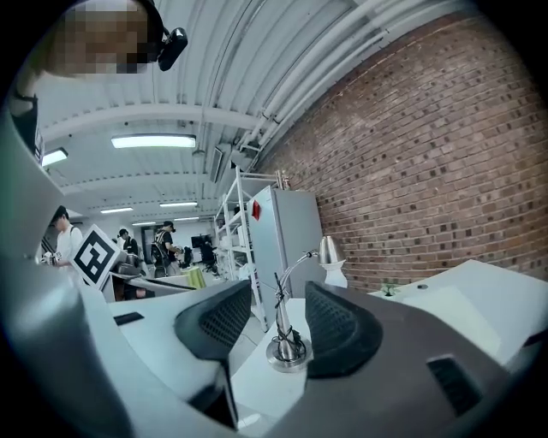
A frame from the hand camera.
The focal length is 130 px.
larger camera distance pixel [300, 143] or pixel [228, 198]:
Pixel [228, 198].
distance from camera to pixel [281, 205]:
1.03 metres.
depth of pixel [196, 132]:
1.69 metres.
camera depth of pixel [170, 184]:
3.06 metres.
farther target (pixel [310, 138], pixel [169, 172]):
Pixel [169, 172].
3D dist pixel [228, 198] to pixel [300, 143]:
1.37 metres.
